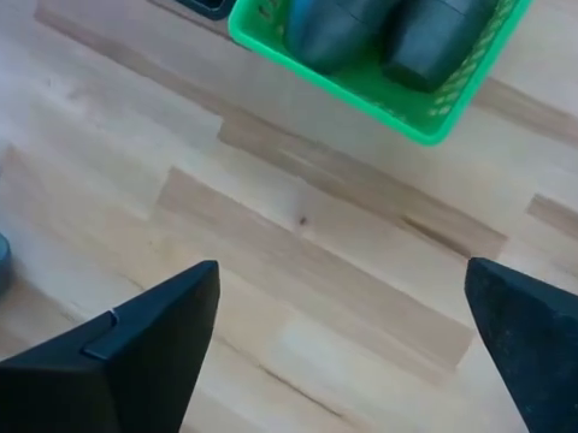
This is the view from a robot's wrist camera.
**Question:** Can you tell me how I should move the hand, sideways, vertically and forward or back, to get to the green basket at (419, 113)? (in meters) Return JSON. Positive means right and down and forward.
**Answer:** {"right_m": 0.043, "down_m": -0.034, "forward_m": 0.113}

